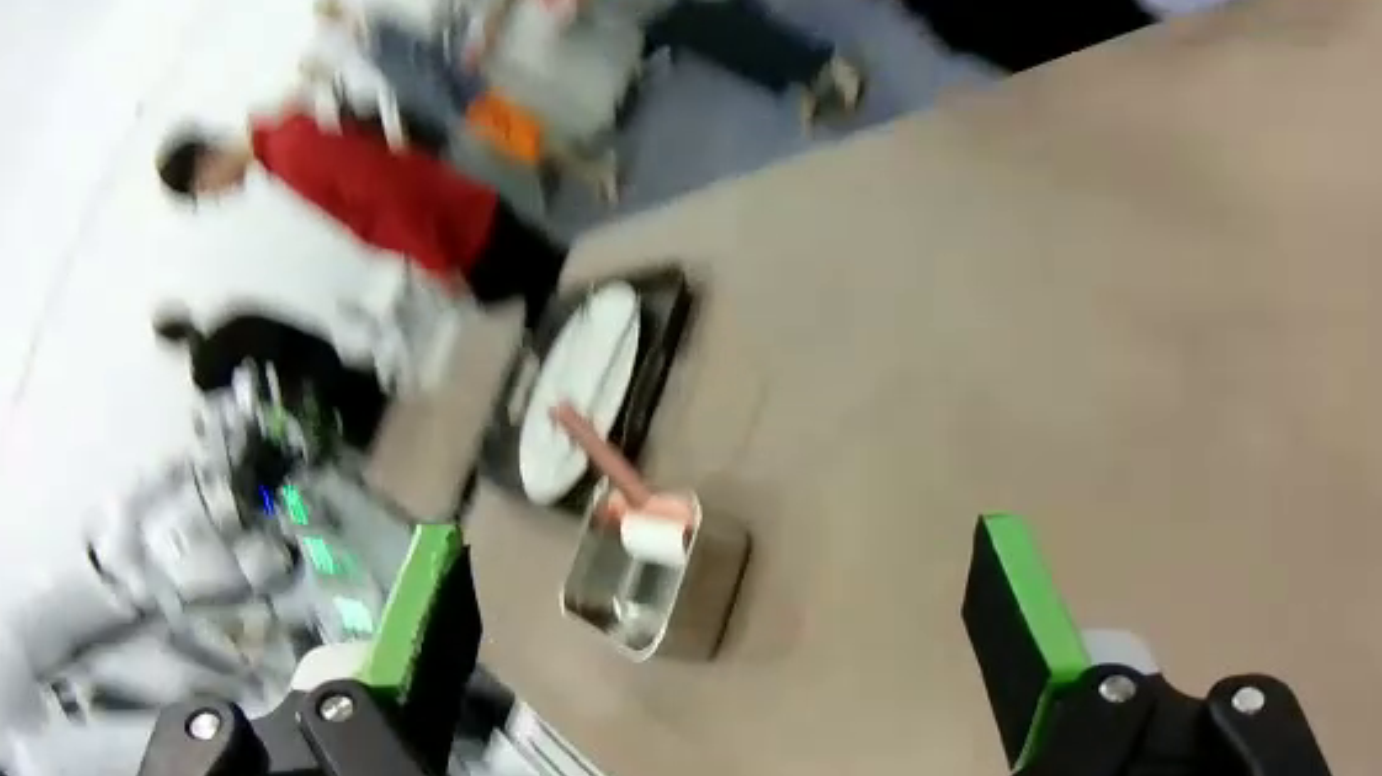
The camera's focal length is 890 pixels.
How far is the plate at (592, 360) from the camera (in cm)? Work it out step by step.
Actual size ≈ 26.7 cm
Opposite edges: (532, 501), (625, 283)
Apparent size = √((625 − 532)² + (501 − 283)²) = 237 px
Distance from the camera = focal length × actual size / apparent size = 890 × 26.7 / 237 = 100.3 cm
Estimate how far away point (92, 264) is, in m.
3.87
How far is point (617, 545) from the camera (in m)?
0.76
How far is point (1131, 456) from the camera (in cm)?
42.1
